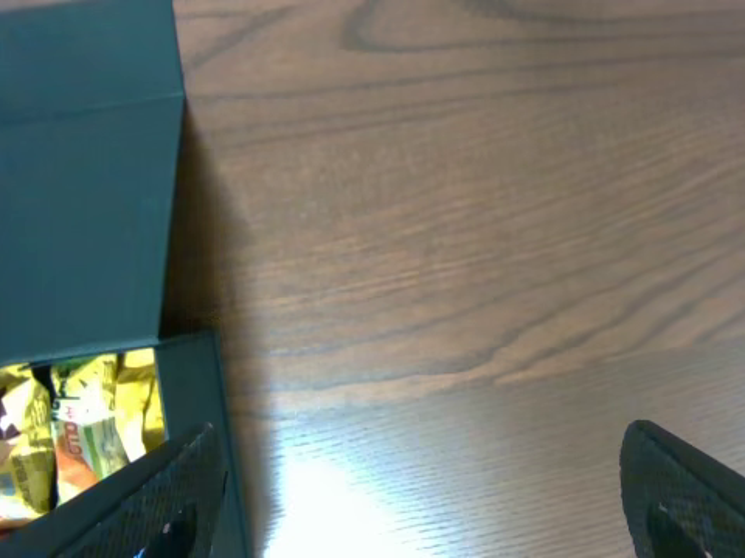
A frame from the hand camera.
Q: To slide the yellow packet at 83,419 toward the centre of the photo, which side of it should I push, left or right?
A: Left.
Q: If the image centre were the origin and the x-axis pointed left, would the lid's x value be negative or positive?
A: Positive.
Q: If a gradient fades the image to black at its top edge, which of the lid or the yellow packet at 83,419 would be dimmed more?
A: The lid.
